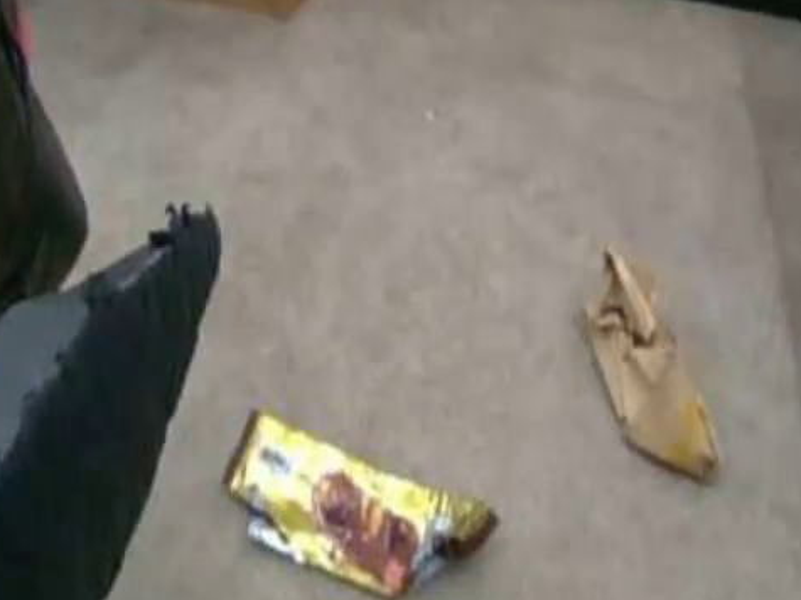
**Tell me the distance between the camera and the shiny gold wrapper @ [351, 521]. Answer in centimeters. Round it.**
60 cm

**Actual length of the shiny gold wrapper @ [351, 521], please. Answer in centimeters. Round it.**
18 cm

